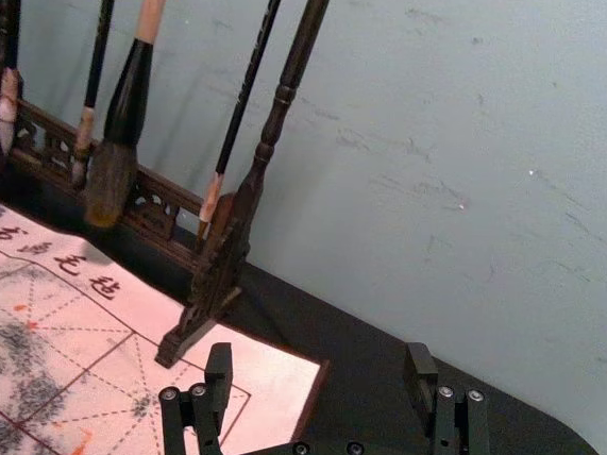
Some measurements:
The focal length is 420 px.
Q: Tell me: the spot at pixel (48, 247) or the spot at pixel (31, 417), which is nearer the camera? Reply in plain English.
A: The closer one is the spot at pixel (31, 417).
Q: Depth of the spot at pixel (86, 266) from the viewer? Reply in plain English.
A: 13.7 in.
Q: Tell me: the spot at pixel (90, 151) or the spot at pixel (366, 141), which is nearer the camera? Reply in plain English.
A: The spot at pixel (90, 151), it seems.
